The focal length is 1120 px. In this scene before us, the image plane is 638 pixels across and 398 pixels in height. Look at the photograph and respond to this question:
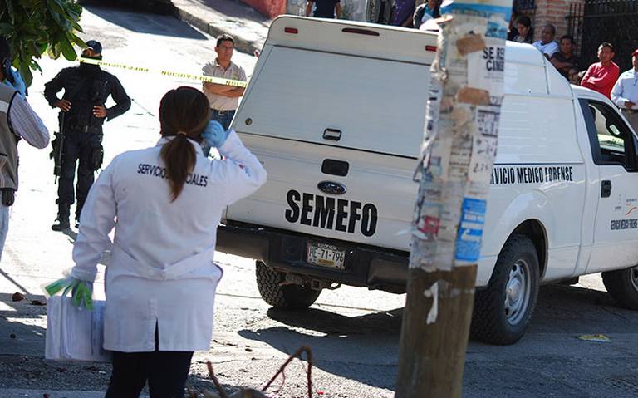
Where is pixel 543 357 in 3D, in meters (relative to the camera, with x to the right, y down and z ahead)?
(1.65, 1.16, 8.20)

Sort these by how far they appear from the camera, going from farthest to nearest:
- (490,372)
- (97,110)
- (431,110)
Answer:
1. (97,110)
2. (490,372)
3. (431,110)

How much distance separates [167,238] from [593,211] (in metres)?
5.71

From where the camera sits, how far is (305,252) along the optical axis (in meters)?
7.96

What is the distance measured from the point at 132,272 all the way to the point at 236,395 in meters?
0.64

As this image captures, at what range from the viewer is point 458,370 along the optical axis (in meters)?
3.95

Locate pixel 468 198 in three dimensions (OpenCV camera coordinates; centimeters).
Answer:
(52, 0, 390)

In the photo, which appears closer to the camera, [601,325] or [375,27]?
[375,27]

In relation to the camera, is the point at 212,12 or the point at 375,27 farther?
the point at 212,12

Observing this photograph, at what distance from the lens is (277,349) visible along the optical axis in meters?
7.81

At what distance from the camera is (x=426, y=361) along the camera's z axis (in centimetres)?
389

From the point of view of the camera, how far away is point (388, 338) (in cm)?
844

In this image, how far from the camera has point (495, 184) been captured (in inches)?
312

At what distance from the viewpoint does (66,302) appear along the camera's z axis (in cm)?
440

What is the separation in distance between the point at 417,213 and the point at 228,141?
100 cm

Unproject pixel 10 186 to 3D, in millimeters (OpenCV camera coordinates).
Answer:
(-1856, -75, 6719)

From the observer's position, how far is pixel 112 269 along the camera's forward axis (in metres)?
4.40

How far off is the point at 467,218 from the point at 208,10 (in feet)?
81.5

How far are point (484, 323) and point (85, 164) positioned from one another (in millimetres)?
5180

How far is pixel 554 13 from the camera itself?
20.7 meters

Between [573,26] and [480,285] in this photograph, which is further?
[573,26]

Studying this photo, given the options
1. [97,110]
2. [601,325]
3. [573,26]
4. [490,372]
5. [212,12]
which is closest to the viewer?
[490,372]

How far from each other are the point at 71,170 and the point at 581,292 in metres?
5.35
